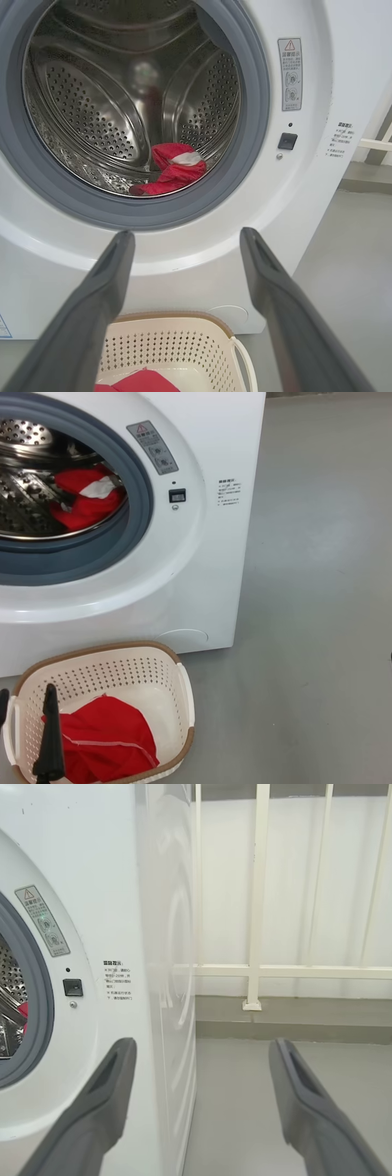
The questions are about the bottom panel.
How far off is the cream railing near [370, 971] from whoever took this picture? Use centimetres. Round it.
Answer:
Approximately 117 centimetres
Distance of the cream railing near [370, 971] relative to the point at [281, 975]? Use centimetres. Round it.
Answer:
Approximately 31 centimetres
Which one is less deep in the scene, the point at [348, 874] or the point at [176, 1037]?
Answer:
The point at [176, 1037]
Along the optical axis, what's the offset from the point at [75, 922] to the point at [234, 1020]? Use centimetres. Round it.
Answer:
Approximately 81 centimetres
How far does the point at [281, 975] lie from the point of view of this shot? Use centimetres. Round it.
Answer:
Approximately 119 centimetres
